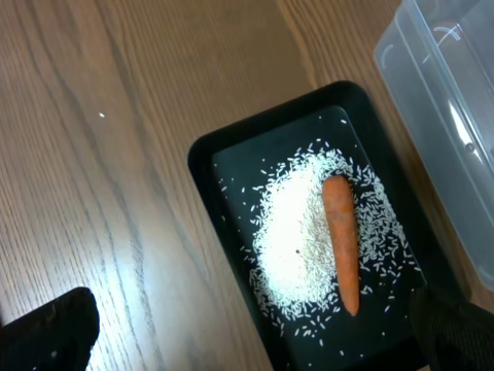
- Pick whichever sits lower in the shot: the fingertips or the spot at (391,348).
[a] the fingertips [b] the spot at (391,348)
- b
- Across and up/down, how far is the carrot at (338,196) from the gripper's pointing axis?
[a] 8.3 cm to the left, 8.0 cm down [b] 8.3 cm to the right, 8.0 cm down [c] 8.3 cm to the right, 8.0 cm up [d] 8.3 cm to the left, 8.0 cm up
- b
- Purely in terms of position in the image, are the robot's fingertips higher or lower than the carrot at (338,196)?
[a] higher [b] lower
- b
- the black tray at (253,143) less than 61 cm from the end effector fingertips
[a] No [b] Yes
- b
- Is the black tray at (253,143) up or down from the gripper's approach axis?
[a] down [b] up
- a
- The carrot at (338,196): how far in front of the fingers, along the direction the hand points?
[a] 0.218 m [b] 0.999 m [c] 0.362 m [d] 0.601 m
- a
